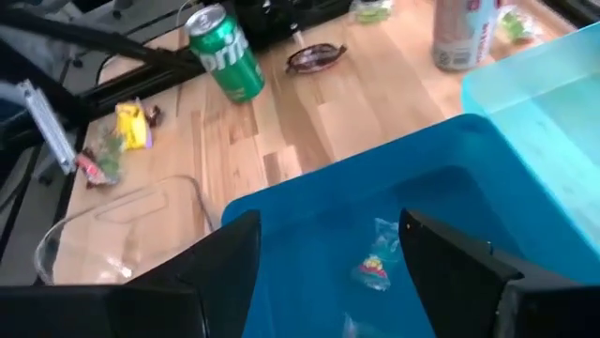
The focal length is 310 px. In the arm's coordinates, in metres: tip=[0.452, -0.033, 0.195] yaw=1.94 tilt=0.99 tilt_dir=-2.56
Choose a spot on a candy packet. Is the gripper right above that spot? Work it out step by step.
Candy packet: pixel (382, 258)
Where the gripper would land: (385, 312)
Offset right in the picture ≈ 0.003 m
Offset up in the picture ≈ 0.047 m
Picture right, in the arm's axes = (cos(yaw), sin(yaw)) = (cos(1.94), sin(1.94)) = (-0.361, 0.933)
Picture up, in the arm's axes = (-sin(yaw), cos(yaw)) = (-0.933, -0.361)
Move = offset right * picture right + offset up * picture up = 0.003 * (-0.361, 0.933) + 0.047 * (-0.933, -0.361) = (-0.045, -0.014) m
Target = tip + move = (0.452, -0.033) + (-0.045, -0.014) = (0.407, -0.047) m
Distance to move = sqrt((-0.045)^2 + (-0.014)^2) = 0.047 m
Lined up (within 0.02 m)? 0.047 >= 0.02, so no
